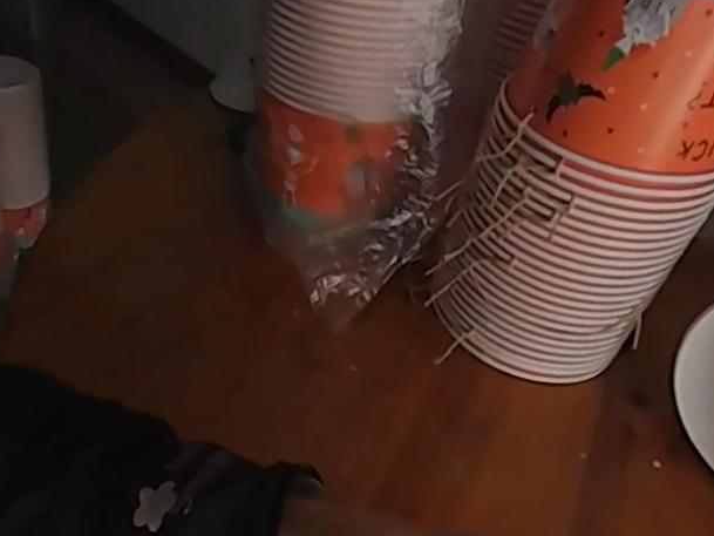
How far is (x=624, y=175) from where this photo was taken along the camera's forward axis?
48.8 cm

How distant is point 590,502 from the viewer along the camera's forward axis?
0.51 m

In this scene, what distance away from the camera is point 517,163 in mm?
512

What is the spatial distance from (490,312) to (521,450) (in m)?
0.11

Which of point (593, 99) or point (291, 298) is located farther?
point (291, 298)

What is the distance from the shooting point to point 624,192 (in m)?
0.49

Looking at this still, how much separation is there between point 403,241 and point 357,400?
0.460 feet

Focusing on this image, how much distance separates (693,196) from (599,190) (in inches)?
2.68

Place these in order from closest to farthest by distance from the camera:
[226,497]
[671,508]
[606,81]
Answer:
[226,497]
[606,81]
[671,508]

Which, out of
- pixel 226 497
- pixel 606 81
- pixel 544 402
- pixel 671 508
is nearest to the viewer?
pixel 226 497

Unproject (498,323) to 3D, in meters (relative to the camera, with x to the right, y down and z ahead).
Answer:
(0.108, 0.044, 0.582)

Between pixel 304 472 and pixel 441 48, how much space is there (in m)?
0.35

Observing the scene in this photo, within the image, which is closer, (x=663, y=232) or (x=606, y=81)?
(x=606, y=81)

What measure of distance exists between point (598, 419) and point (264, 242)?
0.31 metres

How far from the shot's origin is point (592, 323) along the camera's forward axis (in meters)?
0.56

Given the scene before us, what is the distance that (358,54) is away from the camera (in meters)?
0.57

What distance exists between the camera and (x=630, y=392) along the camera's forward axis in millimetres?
607

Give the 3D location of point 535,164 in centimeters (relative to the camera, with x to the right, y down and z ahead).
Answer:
(11.6, -6.8, 50.8)

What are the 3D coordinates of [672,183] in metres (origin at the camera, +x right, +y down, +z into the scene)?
(0.197, -0.052, 0.494)

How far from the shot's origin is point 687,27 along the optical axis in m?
0.44

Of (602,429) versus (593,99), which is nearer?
(593,99)

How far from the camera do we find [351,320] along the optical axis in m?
0.60

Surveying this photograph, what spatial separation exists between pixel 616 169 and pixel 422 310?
0.643 ft
